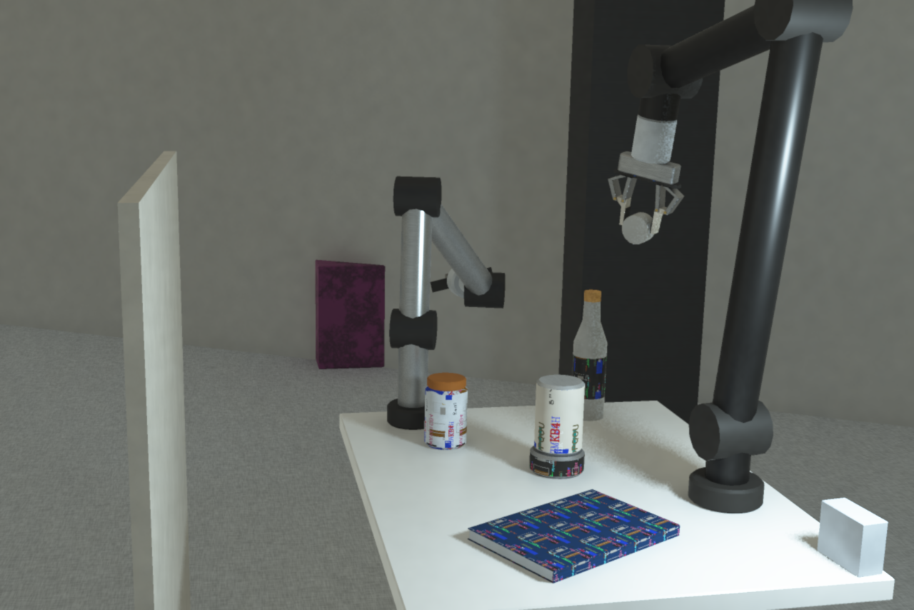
point-to-point distance the box @ (852,537)–the cylinder @ (637,228): 2.0ft.
the book @ (573,534) depth: 4.6ft.
more distant: the cylinder @ (637,228) or the box @ (852,537): The cylinder.
camera-to-can @ (556,464) distance: 5.4ft.
measured depth of pixel (640,463): 5.7ft.
